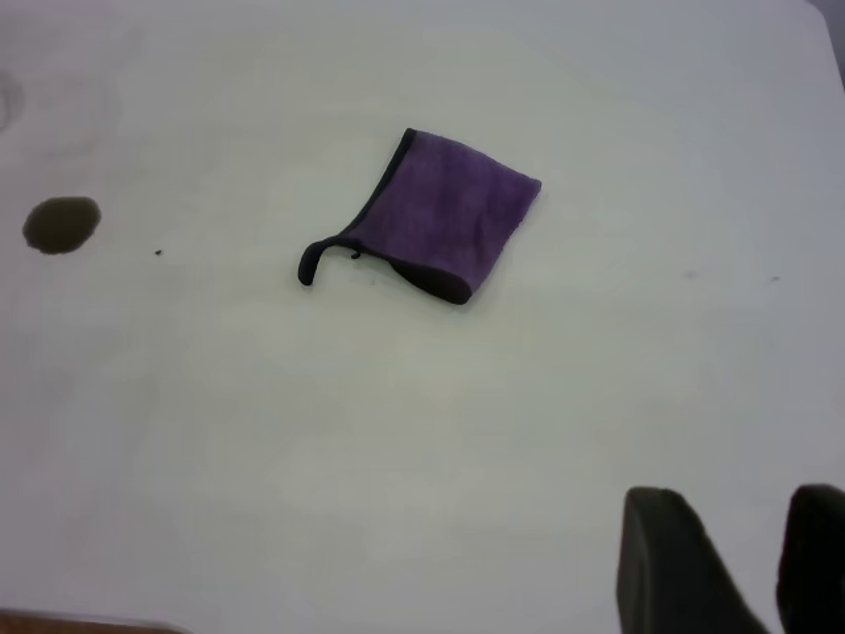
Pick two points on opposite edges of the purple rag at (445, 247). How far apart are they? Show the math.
Actual span ≈ 10.5 cm
Opposite edges: (368, 199), (488, 274)
Apparent span = √((488 - 368)² + (274 - 199)²) = 142 px
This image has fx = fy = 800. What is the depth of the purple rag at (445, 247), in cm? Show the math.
Depth = focal length × actual span / apparent span = 800 × 10.5 / 142 = 59.2 cm
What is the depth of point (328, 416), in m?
0.50
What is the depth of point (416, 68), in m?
0.65
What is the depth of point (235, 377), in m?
0.51
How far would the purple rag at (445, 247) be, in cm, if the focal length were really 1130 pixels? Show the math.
Depth = focal length × actual span / apparent span = 1130 × 10.5 / 142 = 83.6 cm
